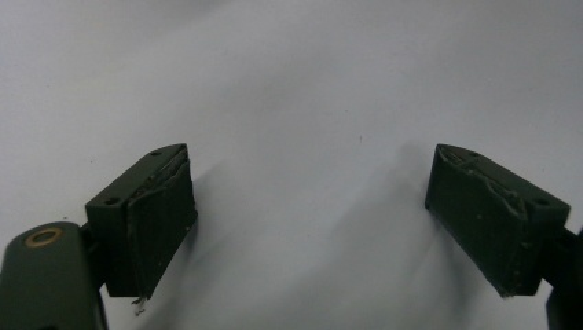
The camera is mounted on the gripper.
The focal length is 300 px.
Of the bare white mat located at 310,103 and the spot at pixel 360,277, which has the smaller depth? Looks like the spot at pixel 360,277.
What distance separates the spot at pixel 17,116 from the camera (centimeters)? The camera is 11.7 cm from the spot at pixel 17,116.
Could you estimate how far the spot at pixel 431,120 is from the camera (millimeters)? The spot at pixel 431,120 sits about 118 mm away.
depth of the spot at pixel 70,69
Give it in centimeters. That's 12.8 cm.
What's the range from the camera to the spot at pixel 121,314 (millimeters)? Maybe 86 mm.
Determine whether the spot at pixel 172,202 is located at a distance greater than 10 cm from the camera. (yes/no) No.
